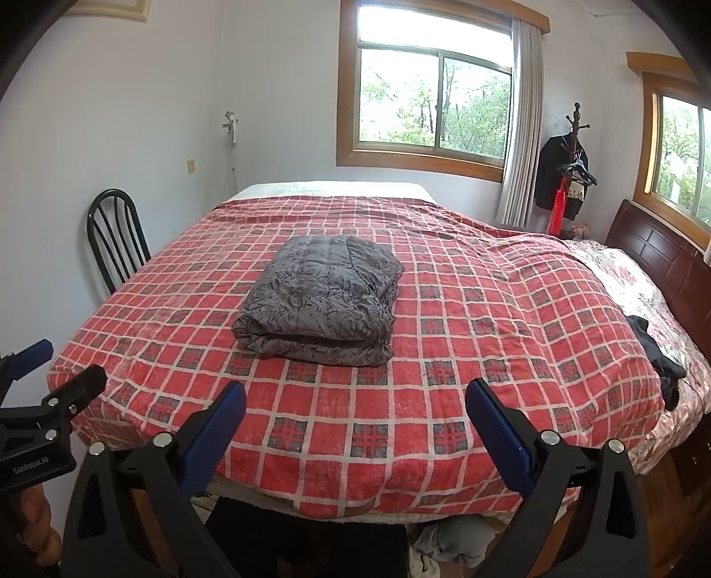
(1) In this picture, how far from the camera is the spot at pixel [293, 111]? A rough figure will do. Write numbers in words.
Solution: one hundred seventy centimetres
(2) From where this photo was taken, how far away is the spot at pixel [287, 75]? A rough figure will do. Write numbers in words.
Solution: one hundred fifty-two centimetres
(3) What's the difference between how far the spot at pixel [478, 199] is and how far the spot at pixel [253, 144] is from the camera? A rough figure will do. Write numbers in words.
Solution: thirty centimetres
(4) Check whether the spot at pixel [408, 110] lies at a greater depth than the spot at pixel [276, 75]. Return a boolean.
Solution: true
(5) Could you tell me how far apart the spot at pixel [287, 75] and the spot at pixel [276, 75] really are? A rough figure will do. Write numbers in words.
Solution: nine centimetres
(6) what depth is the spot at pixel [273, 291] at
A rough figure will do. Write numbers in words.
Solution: thirty-five centimetres
